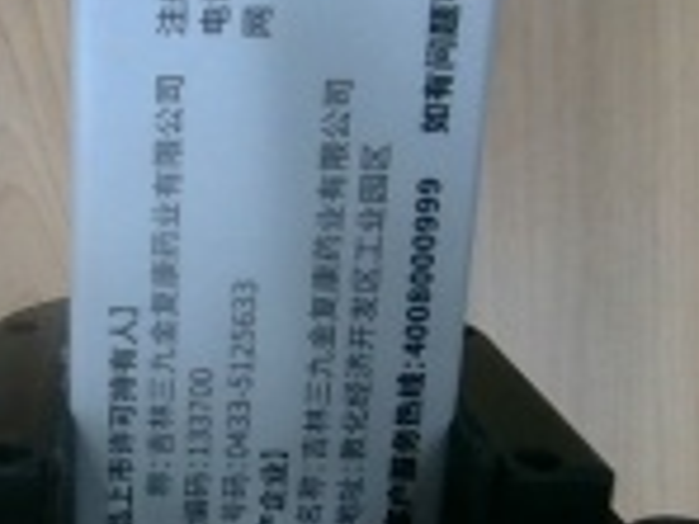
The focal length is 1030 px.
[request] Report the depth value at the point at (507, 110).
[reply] Approx. 0.298 metres.
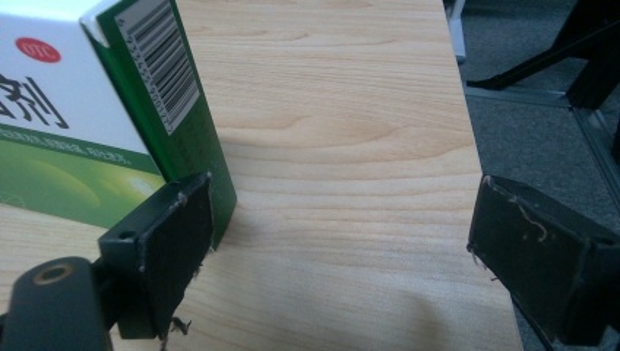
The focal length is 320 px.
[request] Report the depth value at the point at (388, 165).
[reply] Approx. 0.158 metres.
